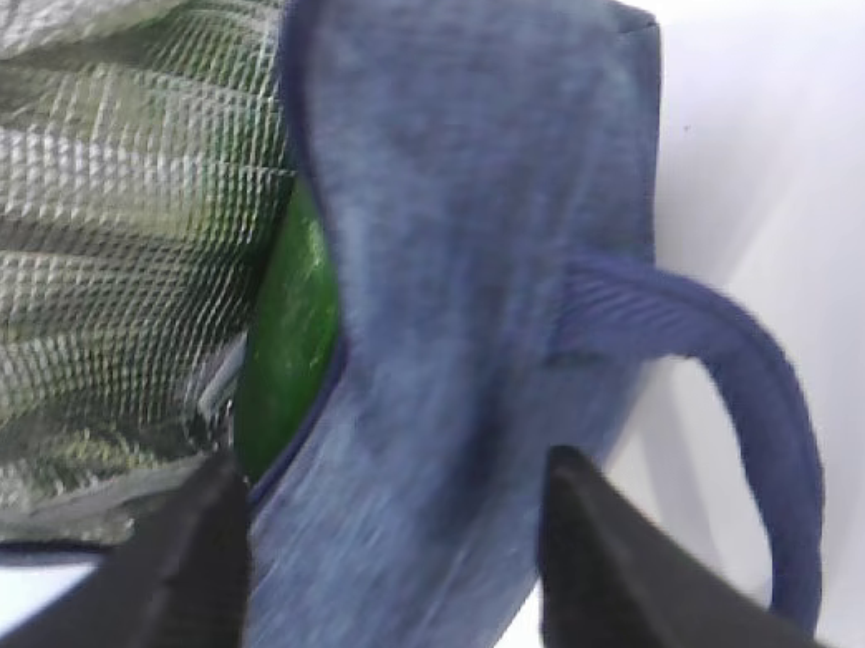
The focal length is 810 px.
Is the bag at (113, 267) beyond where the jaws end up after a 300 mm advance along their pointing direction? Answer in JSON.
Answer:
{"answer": false}
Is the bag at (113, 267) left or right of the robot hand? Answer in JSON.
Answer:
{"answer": "left"}
